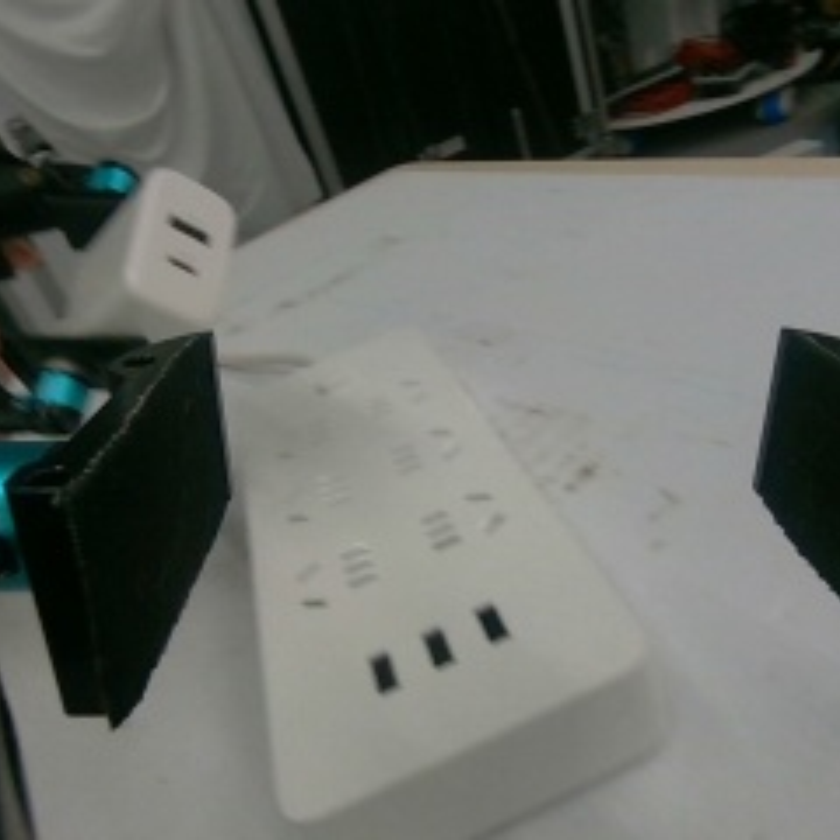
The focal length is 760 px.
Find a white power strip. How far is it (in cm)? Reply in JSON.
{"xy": [463, 691], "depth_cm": 16.6}
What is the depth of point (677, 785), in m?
0.165
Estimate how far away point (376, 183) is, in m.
0.724
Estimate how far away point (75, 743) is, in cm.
23.0
